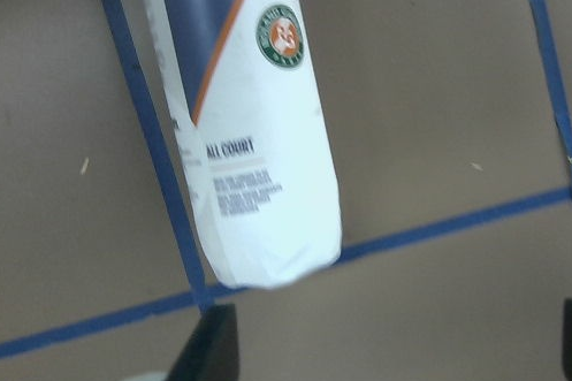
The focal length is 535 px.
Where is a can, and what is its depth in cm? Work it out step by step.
Location: (234, 96)
Edges: (161, 74), (306, 38)
Apparent size = √((306 − 161)² + (74 − 38)²) = 149 px
Real size ≈ 6.9 cm
Distance = focal length × real size / apparent size = 535 × 6.9 / 149 = 24.8 cm
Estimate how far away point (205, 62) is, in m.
0.233
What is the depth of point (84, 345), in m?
0.315
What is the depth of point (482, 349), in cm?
33.6
